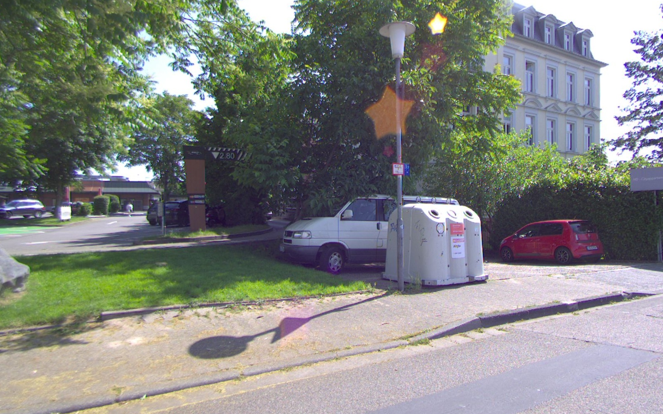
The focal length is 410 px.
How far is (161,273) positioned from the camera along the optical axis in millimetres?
6706

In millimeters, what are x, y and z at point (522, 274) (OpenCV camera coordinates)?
(4165, 1420, 8620)

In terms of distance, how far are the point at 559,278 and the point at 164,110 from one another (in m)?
55.4

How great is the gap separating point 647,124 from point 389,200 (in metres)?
21.2

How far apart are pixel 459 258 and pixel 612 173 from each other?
9.84m

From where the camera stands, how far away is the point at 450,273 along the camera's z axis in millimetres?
7699

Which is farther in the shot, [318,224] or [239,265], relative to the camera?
[318,224]

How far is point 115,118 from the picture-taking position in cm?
558

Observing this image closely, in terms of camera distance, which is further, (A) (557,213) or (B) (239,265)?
(A) (557,213)

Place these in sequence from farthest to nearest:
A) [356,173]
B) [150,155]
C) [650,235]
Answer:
[150,155], [650,235], [356,173]

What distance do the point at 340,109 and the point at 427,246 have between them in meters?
4.11

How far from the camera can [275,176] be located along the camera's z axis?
965 cm

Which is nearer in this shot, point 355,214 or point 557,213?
point 355,214

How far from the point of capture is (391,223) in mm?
8357

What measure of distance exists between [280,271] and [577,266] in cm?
785

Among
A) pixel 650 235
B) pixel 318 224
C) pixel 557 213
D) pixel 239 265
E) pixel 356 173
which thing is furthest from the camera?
pixel 557 213

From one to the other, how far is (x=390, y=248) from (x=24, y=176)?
32737mm

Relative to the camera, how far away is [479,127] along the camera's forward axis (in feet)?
49.6

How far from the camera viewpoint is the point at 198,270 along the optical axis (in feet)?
23.1

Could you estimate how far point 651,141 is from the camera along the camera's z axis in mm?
22421

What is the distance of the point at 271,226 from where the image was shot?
60.6 feet

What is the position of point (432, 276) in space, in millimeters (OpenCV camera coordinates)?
(1828, 1215, 7290)

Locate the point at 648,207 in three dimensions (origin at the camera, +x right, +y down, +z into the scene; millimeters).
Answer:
(10216, 24, 12496)
